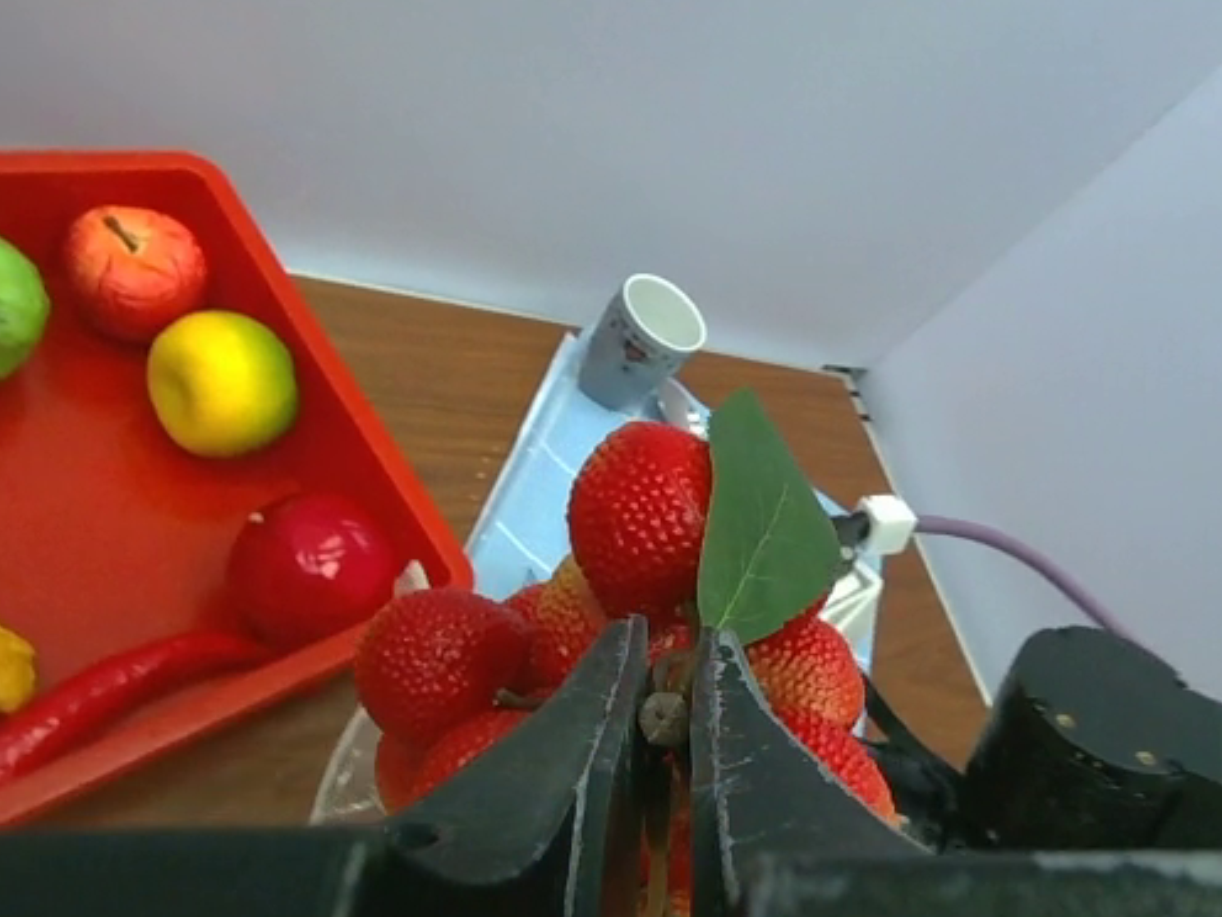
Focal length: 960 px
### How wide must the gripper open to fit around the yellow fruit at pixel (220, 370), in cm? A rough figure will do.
Approx. 7 cm

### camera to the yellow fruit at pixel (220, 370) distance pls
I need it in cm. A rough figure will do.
Approx. 46 cm

